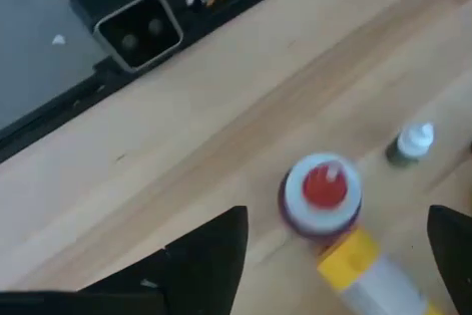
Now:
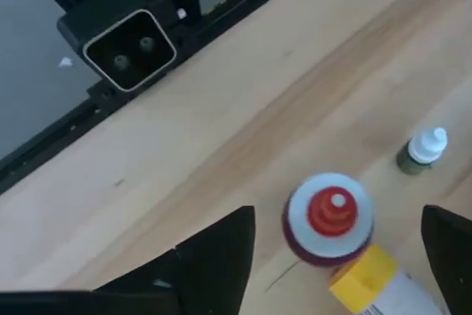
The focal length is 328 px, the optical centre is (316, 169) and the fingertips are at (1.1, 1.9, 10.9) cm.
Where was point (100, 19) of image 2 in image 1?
out of view
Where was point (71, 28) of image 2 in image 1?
[83, 5]
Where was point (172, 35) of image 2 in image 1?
[180, 19]
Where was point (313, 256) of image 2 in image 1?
[305, 229]
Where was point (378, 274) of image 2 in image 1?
[362, 255]
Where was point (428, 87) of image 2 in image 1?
[420, 86]
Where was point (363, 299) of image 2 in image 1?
[347, 278]
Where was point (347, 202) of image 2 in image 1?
[339, 177]
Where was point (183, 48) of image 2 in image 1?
[190, 33]
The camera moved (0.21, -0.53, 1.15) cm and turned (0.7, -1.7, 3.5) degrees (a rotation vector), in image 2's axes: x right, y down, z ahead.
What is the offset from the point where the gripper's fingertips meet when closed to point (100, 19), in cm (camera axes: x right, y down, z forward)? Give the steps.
Match in image 1: out of view, so can't triangulate
Depth by eye ≈ 16.8 cm
Right of the camera ≈ -11.2 cm
Down from the camera ≈ -7.8 cm
Offset = (right, down, depth) − fingertips = (-11.2, -7.8, 16.8) − (1.1, 1.9, 10.9) = (-12.3, -9.7, 5.9) cm
Would the fingertips close on that exact spot? no
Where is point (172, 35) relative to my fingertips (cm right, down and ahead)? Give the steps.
Match in image 1: (180, 19)
Lens distortion: small
Without the rotation = (180, 19) rotated by (-0.7, 1.7, -3.5) degrees = (183, 34)
Parallax in x = 183 − 172 = 11 px
Pixels from centre = 183 − 316 = -133 px
Depth = (focal length × move right − pixels from centre × move ahead) ÷ parallax = (328 × 0.21 − (-133) × 1.15) ÷ 11 = (68.88 − (-152.95)) ÷ 11 = 221.83 ÷ 11 = 20.2 cm
Right of the camera = (x − centre x) × depth ÷ focal length = (172 − 316) × 20.2 ÷ 328 = -8.9 cm
Down from the camera = (y − centre y) × depth ÷ focal length = (35 − 169) × 20.2 ÷ 328 = -8.3 cm
Offset = (right, down, depth) − fingertips = (-8.9, -8.3, 20.2) − (1.1, 1.9, 10.9) = (-10.0, -10.2, 9.3) cm
Would the fingertips close on that exact spot? no
